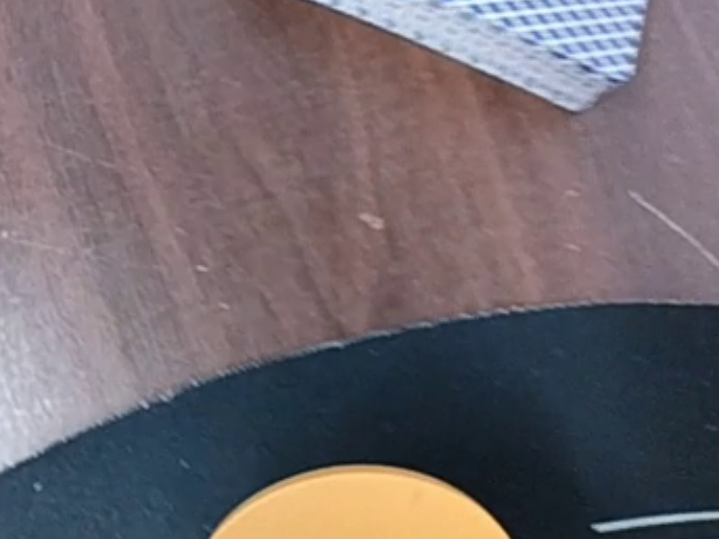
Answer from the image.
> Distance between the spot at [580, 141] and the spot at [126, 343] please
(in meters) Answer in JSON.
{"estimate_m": 0.101}
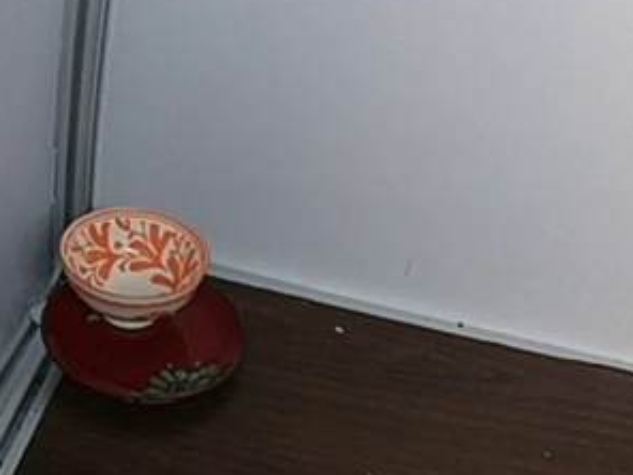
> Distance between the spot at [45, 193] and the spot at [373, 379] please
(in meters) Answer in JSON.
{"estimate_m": 0.317}
